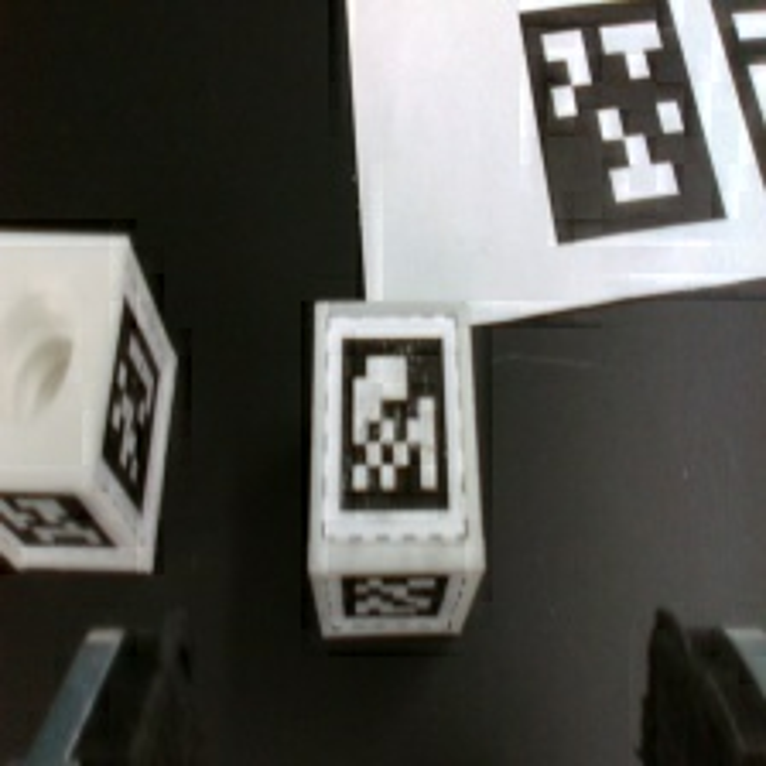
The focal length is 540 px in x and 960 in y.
Q: I'm about to grab the pegged block located at (x=394, y=538). How wide is it?
A: 1.2in
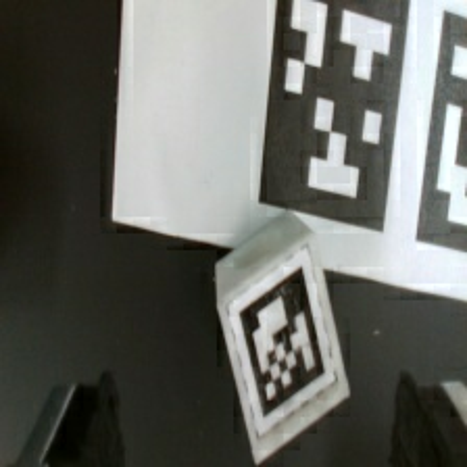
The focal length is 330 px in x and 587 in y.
Q: I'm about to grab the glossy white tagged chair block located at (x=274, y=307). How wide is it?
A: 1.2in
